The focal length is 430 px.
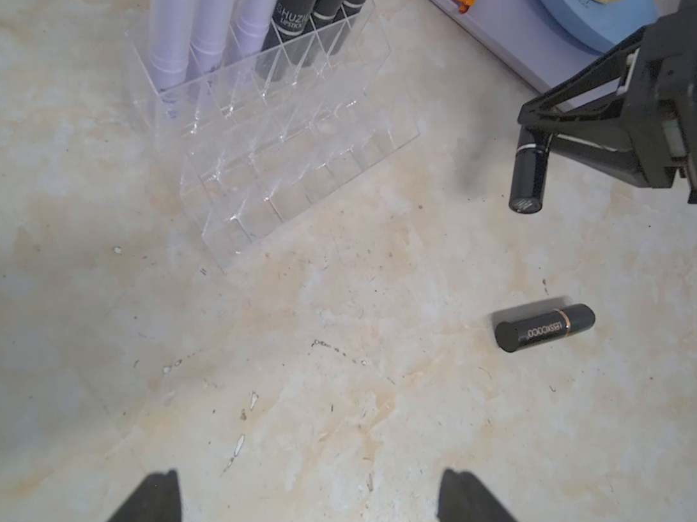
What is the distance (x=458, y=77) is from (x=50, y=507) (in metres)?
0.37

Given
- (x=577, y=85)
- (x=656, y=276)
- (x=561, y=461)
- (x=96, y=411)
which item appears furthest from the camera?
(x=656, y=276)

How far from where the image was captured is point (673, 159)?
244mm

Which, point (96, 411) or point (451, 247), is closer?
point (96, 411)

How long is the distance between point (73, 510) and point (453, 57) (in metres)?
0.38

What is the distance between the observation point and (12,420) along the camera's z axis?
17.2 centimetres

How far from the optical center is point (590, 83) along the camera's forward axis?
0.917ft

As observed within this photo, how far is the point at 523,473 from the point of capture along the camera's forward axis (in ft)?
0.95

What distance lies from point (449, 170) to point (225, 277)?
18.7 centimetres

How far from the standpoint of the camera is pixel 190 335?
21.5cm

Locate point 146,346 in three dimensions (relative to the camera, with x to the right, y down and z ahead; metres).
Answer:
(-0.100, 0.040, 0.204)

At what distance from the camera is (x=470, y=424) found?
0.28 metres

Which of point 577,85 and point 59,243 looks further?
point 577,85

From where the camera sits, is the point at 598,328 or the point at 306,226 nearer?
the point at 306,226

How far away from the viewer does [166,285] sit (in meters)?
0.21

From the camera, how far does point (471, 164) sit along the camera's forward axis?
0.34 metres

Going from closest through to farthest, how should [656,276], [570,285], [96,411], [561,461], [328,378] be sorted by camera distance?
[96,411] → [328,378] → [561,461] → [570,285] → [656,276]

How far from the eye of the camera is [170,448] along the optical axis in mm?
198

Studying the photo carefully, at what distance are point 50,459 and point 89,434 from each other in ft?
0.06

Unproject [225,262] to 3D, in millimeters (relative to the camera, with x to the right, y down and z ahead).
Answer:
(-69, 1, 232)

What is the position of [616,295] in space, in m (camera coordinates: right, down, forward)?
(0.214, 0.024, 0.379)

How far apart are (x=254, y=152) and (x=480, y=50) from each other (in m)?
0.24

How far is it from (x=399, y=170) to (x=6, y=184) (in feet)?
0.77
